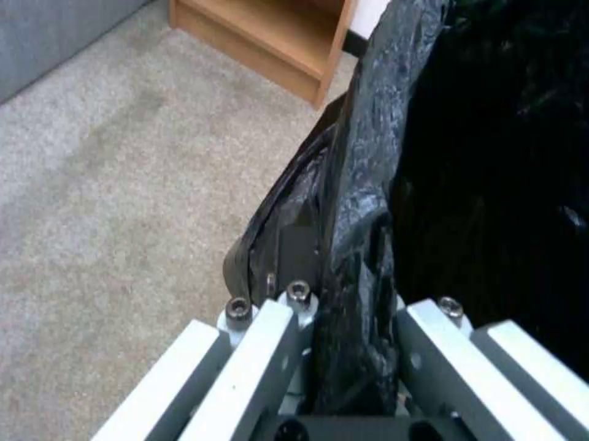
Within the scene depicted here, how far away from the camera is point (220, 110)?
0.598 metres

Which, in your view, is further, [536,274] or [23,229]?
[23,229]

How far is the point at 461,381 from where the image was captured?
0.068 metres

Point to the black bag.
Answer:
(362,184)

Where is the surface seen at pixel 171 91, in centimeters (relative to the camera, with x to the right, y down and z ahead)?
(-23.7, -19.1, 58.4)

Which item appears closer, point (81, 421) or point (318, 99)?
point (81, 421)

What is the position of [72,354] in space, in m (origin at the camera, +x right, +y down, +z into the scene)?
(-0.240, 0.109, 0.326)

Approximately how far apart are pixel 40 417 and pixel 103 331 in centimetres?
7.7

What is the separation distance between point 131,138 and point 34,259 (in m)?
0.200

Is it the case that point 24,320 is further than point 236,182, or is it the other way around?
point 236,182

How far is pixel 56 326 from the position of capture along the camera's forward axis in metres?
0.334

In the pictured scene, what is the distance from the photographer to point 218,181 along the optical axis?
1.655 feet

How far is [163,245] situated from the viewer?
42.0 cm

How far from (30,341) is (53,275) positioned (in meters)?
0.062

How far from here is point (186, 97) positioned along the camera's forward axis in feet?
1.931

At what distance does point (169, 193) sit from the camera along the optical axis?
46.5 centimetres

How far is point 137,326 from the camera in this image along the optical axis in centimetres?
35.8

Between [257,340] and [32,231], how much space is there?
1.437 feet
